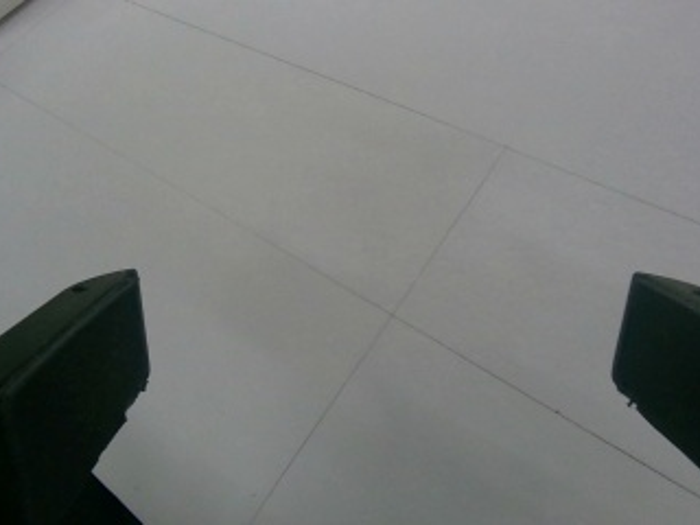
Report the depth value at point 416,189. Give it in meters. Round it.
about 0.21 m
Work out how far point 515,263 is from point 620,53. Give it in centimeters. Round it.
about 12 cm
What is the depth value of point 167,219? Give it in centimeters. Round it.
about 22 cm
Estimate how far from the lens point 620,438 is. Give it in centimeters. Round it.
about 15 cm
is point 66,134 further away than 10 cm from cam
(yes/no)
yes
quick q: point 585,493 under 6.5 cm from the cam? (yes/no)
no
